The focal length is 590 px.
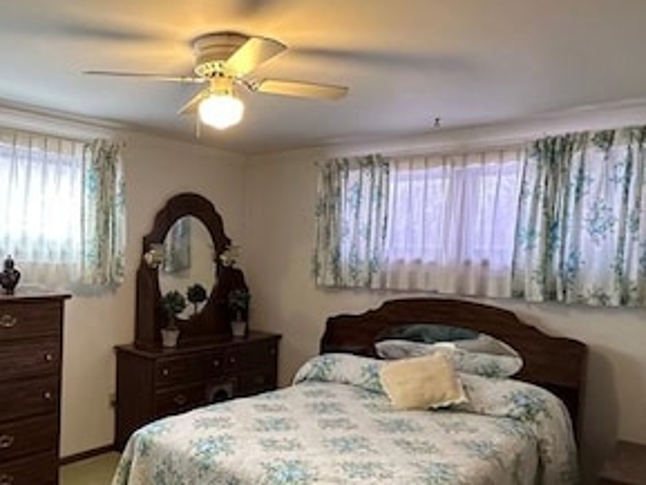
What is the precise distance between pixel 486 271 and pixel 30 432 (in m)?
3.03

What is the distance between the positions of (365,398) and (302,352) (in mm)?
1459

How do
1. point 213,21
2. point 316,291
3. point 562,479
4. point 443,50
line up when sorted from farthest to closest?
point 316,291 → point 562,479 → point 443,50 → point 213,21

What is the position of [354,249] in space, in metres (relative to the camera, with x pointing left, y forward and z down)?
(-0.18, 4.63, 0.07)

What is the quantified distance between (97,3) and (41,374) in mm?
2102

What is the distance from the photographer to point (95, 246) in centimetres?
377

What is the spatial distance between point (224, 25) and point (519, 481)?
2353mm

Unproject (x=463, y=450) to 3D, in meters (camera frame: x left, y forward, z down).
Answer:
(-0.58, 2.76, 0.92)

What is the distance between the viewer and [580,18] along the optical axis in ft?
7.97

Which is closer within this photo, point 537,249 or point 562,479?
point 562,479

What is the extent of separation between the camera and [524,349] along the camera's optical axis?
394 cm

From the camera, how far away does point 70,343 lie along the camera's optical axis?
3.71 meters

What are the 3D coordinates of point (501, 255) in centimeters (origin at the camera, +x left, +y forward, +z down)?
(-106, 417, 11)

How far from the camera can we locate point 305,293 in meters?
4.91

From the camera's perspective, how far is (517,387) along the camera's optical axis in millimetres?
3479

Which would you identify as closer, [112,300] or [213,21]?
[213,21]

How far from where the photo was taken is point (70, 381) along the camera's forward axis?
373cm

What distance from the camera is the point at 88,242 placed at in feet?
12.3

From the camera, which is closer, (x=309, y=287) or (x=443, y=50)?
(x=443, y=50)

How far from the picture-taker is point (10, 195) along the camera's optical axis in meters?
3.34

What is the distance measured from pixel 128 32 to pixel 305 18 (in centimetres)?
67

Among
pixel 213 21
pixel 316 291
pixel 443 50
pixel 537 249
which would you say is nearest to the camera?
pixel 213 21

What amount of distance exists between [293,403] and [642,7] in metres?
2.23
